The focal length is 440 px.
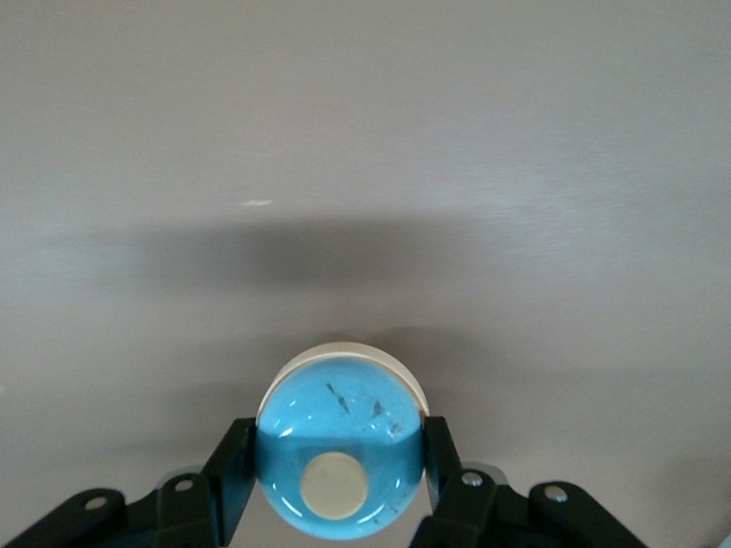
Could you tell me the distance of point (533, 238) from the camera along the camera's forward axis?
18.0 cm

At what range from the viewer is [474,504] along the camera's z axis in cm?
10.2

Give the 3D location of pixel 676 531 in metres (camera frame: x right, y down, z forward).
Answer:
(0.130, 0.108, 0.185)

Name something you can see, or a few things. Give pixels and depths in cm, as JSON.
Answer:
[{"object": "bell", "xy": [340, 458], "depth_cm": 12.6}]

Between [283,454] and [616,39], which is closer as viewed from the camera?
[283,454]

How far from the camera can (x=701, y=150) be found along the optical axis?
170 mm

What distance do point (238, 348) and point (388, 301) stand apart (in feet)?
0.232

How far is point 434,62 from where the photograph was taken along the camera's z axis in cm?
17.8

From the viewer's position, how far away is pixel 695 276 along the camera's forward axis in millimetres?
175

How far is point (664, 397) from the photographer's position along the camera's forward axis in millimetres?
180

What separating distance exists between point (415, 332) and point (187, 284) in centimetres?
10.3

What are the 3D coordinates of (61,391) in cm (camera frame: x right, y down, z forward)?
(-14.6, 5.5, 20.8)

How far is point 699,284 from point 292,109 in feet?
0.591

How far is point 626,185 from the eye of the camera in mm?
174

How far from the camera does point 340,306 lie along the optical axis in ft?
0.626

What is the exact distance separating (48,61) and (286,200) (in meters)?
0.123

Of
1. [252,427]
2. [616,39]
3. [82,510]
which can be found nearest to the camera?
[82,510]

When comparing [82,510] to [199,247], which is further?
[199,247]
